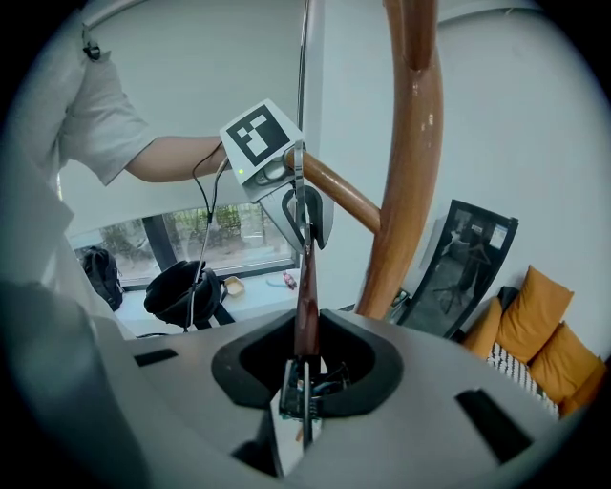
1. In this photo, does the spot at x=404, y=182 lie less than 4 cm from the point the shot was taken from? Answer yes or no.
No
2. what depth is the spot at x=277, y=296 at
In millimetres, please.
About 847 mm
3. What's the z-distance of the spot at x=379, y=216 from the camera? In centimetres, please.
About 8.9 cm
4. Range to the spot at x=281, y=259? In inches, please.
About 45.5 in
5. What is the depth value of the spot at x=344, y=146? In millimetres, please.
About 585 mm
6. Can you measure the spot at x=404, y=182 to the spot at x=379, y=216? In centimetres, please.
About 2.7 cm
